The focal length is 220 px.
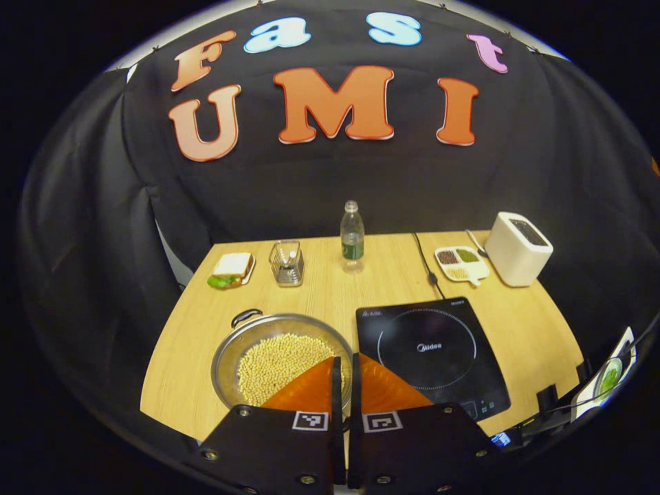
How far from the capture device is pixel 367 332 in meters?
0.384

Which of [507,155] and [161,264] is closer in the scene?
[507,155]

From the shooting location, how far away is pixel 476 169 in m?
0.554

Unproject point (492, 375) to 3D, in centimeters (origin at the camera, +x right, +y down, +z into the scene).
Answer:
(28.6, 26.1, 24.5)

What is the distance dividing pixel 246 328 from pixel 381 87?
0.721 m

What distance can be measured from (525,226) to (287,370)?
2.654 feet

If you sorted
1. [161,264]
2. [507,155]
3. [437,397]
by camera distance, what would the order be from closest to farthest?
[437,397], [507,155], [161,264]

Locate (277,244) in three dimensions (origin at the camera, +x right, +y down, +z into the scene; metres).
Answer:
(-0.154, -0.010, 0.631)

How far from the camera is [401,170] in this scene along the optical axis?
0.611m

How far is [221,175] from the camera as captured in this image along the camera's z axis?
0.654 m

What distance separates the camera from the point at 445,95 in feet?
1.323

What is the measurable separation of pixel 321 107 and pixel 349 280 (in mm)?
544

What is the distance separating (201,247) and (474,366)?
3.516 ft

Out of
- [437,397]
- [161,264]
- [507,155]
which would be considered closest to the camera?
[437,397]

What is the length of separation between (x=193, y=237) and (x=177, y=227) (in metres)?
0.095

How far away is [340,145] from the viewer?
573 mm

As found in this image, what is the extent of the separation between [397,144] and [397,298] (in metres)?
0.486

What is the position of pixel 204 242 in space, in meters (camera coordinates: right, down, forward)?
(-0.570, -0.028, 0.883)

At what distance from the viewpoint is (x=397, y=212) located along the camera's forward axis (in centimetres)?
73.2

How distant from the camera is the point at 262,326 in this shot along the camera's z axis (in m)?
0.392

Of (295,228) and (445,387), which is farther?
(295,228)

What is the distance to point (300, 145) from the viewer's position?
0.578m

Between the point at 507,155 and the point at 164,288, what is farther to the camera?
the point at 164,288
